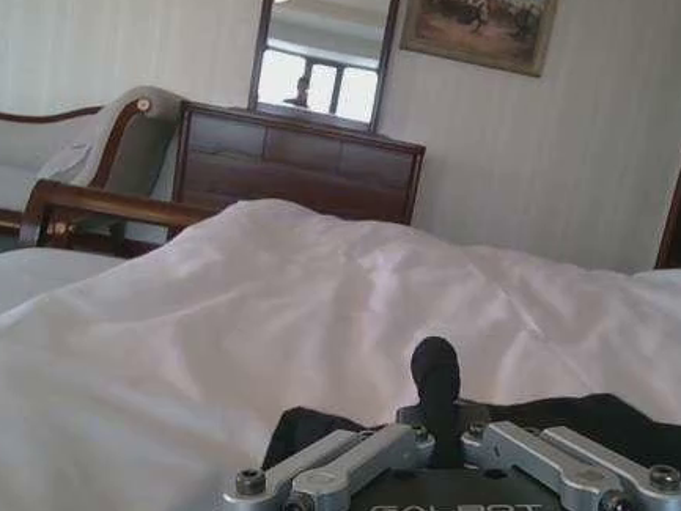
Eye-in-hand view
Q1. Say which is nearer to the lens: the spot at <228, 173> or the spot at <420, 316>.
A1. the spot at <420, 316>

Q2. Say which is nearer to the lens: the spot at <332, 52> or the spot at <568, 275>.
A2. the spot at <568, 275>

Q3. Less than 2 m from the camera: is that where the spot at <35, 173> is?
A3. no

